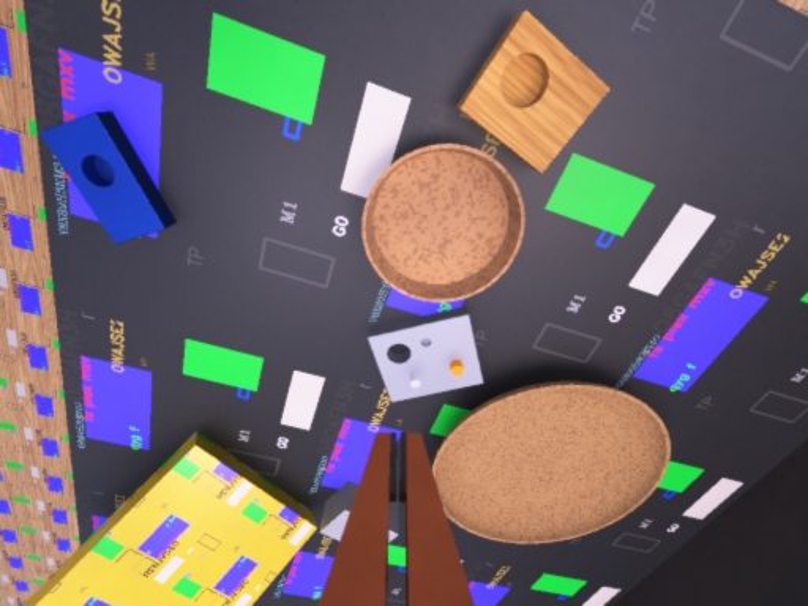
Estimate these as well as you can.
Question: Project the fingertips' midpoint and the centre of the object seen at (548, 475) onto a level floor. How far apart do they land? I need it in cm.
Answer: 25 cm

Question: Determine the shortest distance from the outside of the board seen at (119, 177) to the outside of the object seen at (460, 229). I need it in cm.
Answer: 13 cm

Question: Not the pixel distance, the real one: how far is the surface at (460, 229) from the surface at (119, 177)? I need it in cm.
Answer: 22 cm

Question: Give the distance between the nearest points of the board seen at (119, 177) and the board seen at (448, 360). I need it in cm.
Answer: 15 cm

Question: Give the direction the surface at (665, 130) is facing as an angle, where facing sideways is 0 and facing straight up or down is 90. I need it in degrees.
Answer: 90°

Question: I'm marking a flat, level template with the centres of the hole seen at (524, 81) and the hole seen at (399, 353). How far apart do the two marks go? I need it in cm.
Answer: 20 cm

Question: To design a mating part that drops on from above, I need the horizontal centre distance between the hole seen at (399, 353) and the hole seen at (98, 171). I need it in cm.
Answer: 23 cm

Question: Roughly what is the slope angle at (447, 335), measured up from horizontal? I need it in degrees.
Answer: 0°

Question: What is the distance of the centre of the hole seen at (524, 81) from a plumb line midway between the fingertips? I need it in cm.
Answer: 13 cm

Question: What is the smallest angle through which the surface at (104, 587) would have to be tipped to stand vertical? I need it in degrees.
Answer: 57°

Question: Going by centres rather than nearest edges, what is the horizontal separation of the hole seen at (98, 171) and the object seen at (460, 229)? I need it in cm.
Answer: 21 cm

